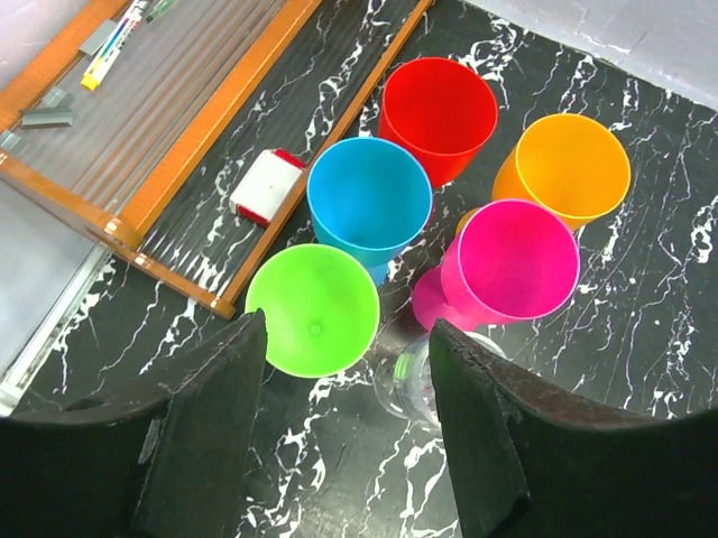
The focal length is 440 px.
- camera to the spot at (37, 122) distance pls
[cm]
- 29.9cm
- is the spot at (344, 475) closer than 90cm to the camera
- Yes
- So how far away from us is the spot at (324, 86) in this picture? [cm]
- 50.0cm
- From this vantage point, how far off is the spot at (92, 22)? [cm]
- 32.2cm
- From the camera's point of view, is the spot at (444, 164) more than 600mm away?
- No
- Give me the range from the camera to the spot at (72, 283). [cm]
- 43.8cm
